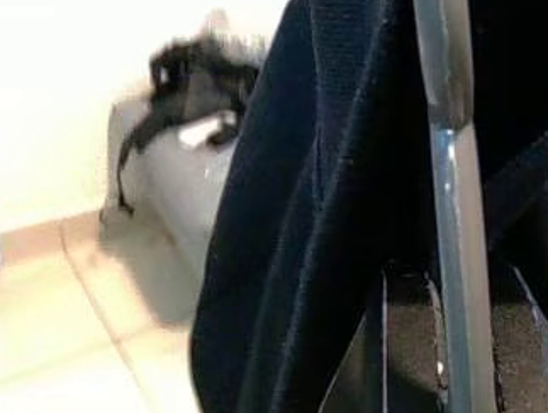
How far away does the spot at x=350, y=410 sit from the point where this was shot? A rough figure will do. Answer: Looks like 0.07 m.
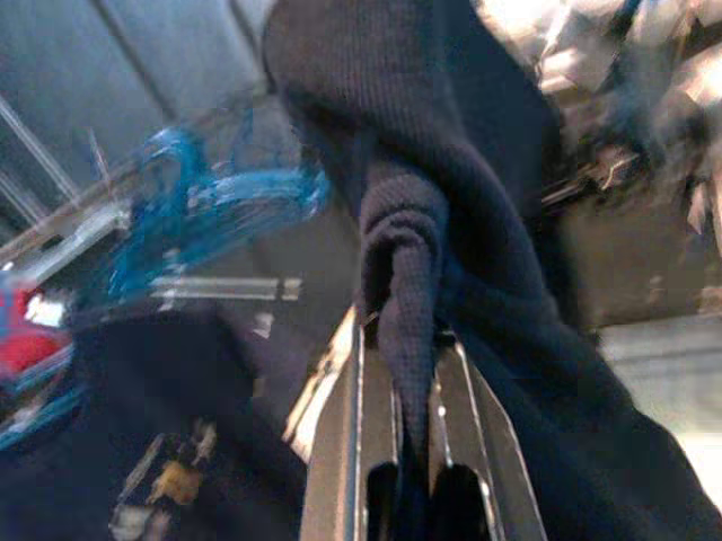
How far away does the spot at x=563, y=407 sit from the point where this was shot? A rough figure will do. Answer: Looks like 0.12 m.
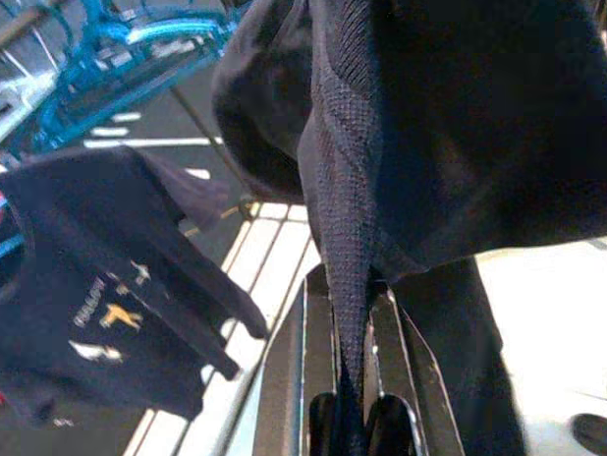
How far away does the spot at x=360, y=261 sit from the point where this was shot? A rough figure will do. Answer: Looks like 0.08 m.
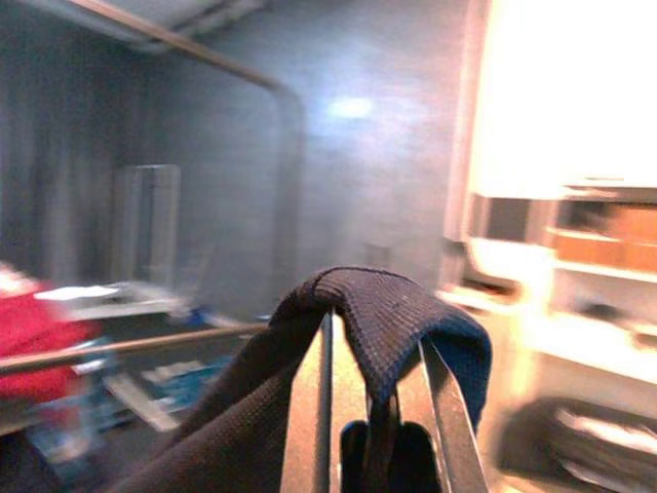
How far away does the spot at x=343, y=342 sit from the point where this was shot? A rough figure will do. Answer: Looks like 0.08 m.
